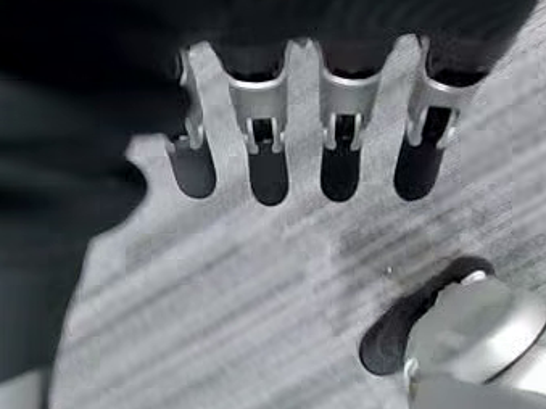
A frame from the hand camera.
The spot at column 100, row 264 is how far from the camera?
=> About 589mm
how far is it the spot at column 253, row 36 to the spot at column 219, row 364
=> About 536mm
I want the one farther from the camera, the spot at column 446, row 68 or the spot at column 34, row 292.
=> The spot at column 446, row 68
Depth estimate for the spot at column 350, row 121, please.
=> About 174mm
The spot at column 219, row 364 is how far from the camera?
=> About 567mm
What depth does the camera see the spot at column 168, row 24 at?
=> About 59mm
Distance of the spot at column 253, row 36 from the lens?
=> About 77mm
